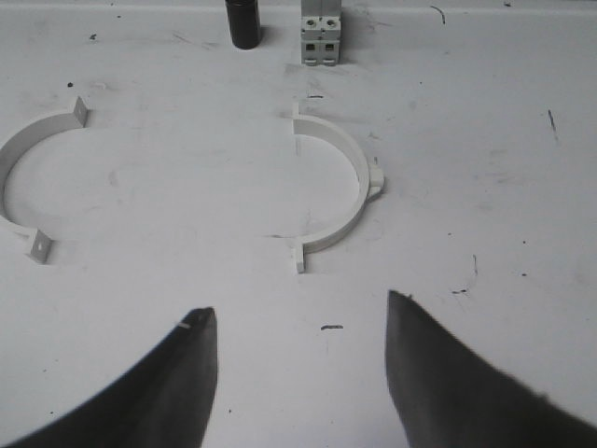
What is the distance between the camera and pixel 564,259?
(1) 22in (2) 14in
2
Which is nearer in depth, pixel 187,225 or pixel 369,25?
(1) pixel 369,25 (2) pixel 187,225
2
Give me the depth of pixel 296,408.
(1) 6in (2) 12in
2
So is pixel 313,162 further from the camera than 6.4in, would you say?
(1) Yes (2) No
1
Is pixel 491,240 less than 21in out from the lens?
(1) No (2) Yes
2
